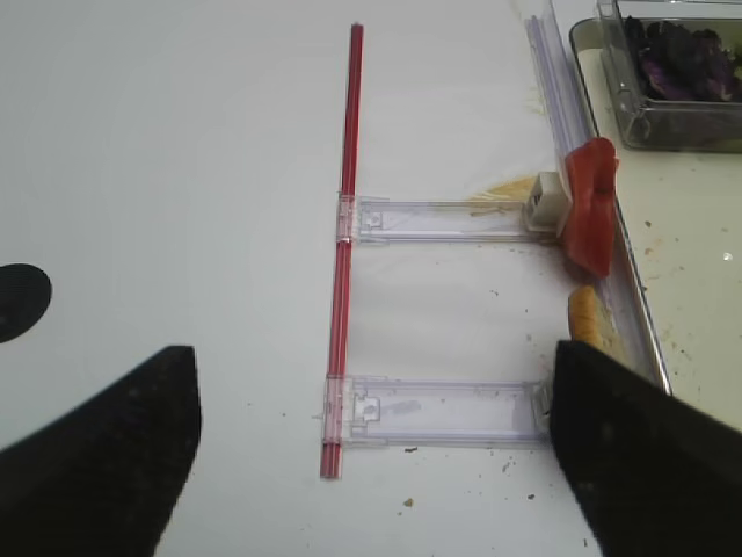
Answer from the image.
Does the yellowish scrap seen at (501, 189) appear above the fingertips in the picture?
yes

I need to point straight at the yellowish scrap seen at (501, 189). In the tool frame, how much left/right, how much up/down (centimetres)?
9.8 cm right, 4.1 cm down

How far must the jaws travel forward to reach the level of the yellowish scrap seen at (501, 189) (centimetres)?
about 30.5 cm

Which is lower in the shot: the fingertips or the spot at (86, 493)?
the spot at (86, 493)

